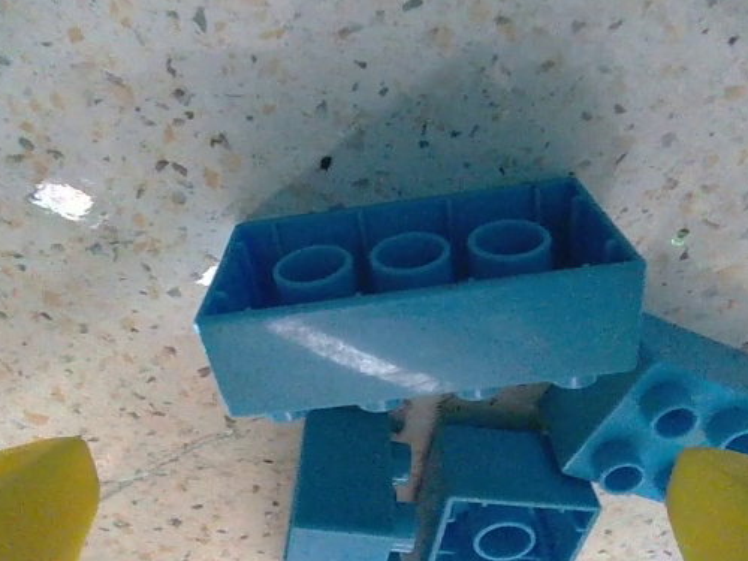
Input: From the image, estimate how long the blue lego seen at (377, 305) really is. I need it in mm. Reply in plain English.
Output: The longest measurement of the blue lego seen at (377, 305) is around 63 millimetres.
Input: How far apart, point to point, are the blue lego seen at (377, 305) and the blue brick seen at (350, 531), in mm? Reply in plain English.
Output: The straight-line distance between the blue lego seen at (377, 305) and the blue brick seen at (350, 531) is 50 millimetres.
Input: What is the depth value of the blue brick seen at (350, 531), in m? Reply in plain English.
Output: Along the camera's viewing axis, the blue brick seen at (350, 531) is 0.106 metres out.
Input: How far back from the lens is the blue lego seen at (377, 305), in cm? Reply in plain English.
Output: The range from the camera to the blue lego seen at (377, 305) is 8.1 centimetres.
